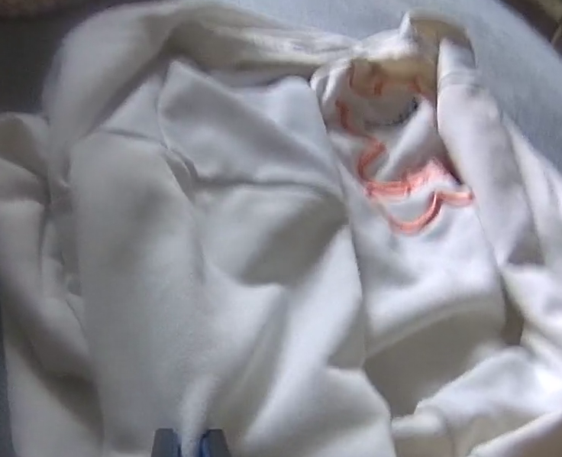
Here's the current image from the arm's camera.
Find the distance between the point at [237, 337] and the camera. Around 7.6 in
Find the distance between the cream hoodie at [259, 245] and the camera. Around 9.7 in
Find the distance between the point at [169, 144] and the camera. Around 10.9 in
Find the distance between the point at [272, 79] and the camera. Around 14.9 in
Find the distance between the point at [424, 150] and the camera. Around 14.9 in
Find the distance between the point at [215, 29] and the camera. Around 14.6 in
